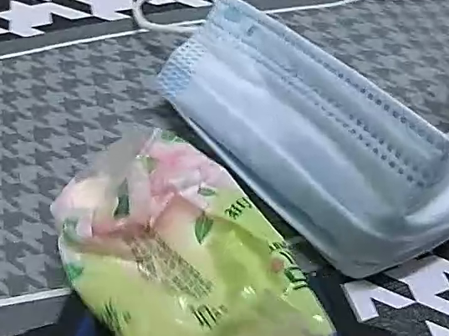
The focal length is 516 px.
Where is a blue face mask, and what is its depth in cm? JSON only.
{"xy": [320, 138], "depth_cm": 12.8}
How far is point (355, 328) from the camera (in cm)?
9.7
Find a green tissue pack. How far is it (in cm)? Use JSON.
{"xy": [195, 305], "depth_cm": 9.7}
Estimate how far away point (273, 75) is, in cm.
14.2
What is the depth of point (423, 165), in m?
0.106
